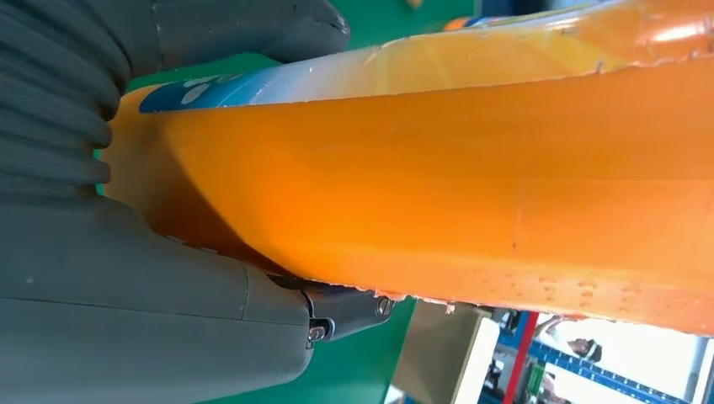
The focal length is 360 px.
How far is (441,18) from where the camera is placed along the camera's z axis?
53.1 cm

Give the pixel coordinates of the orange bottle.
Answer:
(471, 177)

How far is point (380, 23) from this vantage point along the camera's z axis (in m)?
0.421
